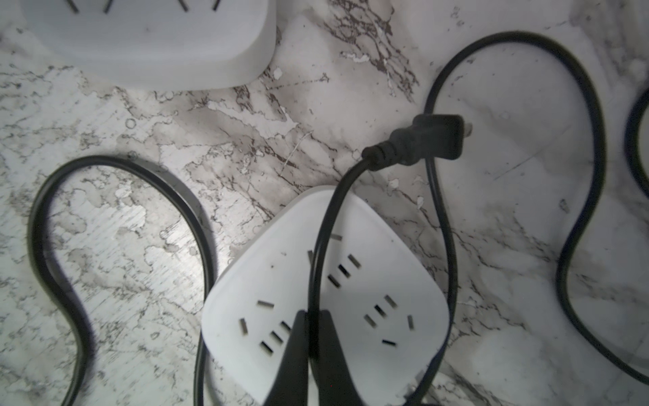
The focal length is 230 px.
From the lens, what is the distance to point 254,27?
9.3 centimetres

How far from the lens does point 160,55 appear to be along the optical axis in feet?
0.30

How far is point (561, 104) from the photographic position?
0.444ft

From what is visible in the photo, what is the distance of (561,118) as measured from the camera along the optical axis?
0.446 ft

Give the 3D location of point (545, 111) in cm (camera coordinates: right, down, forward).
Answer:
(13.7, -4.8, 13.5)

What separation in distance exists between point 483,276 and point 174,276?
185 millimetres

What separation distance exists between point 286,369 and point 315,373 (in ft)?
0.12

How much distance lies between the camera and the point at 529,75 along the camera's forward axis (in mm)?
133

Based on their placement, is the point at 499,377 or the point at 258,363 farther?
the point at 499,377

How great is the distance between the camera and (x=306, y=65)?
0.12 metres

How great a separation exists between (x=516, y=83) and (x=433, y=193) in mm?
78

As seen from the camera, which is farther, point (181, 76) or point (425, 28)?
point (425, 28)

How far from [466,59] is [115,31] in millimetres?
171

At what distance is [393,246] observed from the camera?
10.4 cm

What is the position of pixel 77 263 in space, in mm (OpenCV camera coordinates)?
(-132, 34, 125)

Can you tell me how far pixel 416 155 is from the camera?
10.9 centimetres

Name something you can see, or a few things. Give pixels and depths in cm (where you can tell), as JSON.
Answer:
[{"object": "white socket block", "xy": [267, 274], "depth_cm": 10.1}, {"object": "black cord", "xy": [318, 239]}]
